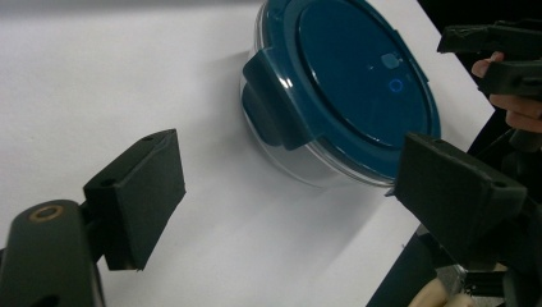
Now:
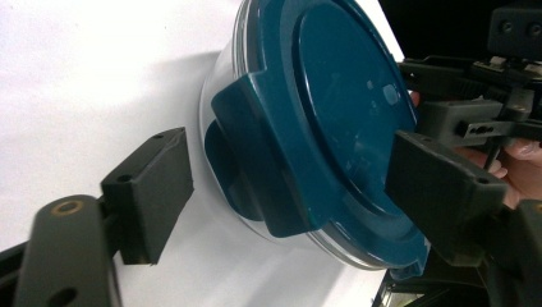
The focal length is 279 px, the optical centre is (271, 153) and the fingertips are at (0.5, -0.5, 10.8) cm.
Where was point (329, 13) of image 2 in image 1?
[328, 5]
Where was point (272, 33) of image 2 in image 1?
[278, 24]
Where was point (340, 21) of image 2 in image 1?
[339, 10]
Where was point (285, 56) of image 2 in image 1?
[288, 38]
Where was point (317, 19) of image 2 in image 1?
[317, 11]
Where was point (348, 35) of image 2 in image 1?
[345, 19]
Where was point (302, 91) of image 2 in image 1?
[302, 59]
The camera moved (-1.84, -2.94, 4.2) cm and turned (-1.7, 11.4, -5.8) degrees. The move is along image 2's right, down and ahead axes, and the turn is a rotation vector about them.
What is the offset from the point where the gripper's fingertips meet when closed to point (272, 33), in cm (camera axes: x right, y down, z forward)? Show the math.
In image 1: (278, 24)
Lens distortion: small
With the camera's turn undone = (278, 24) rotated by (1.7, -11.4, 5.8) degrees = (236, 11)
Shift in x = 236 − 272 = -36 px
Pixels from centre = 236 − 271 = -35 px
Depth = (focal length × move right − pixels from centre × move ahead) ÷ shift = (279 × (-1.84) − (-35) × 4.2) ÷ (-36) = (-513.36 − (-147)) ÷ (-36) = -366.36 ÷ (-36) = 10.2 cm
Right of the camera = (x − centre x) × depth ÷ focal length = (272 − 271) × 10.2 ÷ 279 = 0.0 cm
Down from the camera = (y − centre y) × depth ÷ focal length = (33 − 153) × 10.2 ÷ 279 = -4.4 cm
Offset = (right, down, depth) − fingertips = (0.0, -4.4, 10.2) − (0.5, -0.5, 10.8) = (-0.5, -3.9, -0.6) cm
Between the fingers? no
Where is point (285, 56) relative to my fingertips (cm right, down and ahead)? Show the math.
In image 1: (288, 38)
Lens distortion: small
With the camera's turn undone = (288, 38) rotated by (1.7, -11.4, 5.8) degrees = (244, 27)
Shift in x = 244 − 285 = -41 px
Pixels from centre = 244 − 271 = -27 px
Depth = (focal length × move right − pixels from centre × move ahead) ÷ shift = (279 × (-1.84) − (-27) × 4.2) ÷ (-41) = (-513.36 − (-113.4)) ÷ (-41) = -399.96 ÷ (-41) = 9.8 cm
Right of the camera = (x − centre x) × depth ÷ focal length = (285 − 271) × 9.8 ÷ 279 = 0.5 cm
Down from the camera = (y − centre y) × depth ÷ focal length = (56 − 153) × 9.8 ÷ 279 = -3.4 cm
Offset = (right, down, depth) − fingertips = (0.5, -3.4, 9.8) − (0.5, -0.5, 10.8) = (0.0, -2.9, -1.0) cm
Between the fingers? no
